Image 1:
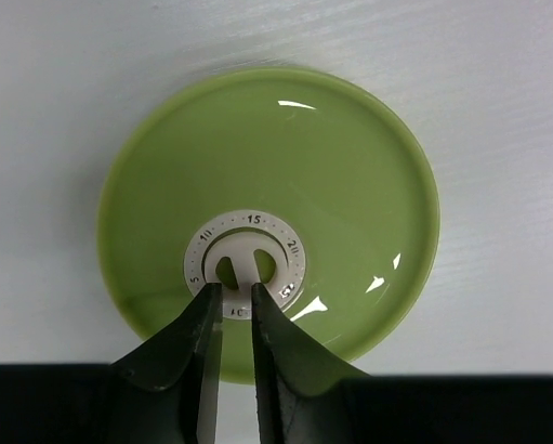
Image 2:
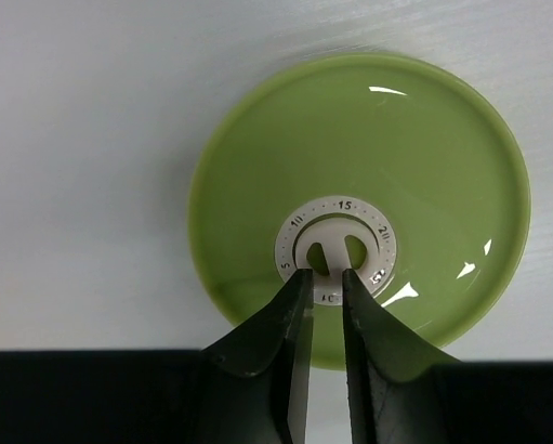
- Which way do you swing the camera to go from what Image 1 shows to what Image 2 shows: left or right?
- Left.
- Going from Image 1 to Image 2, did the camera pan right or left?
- Left.
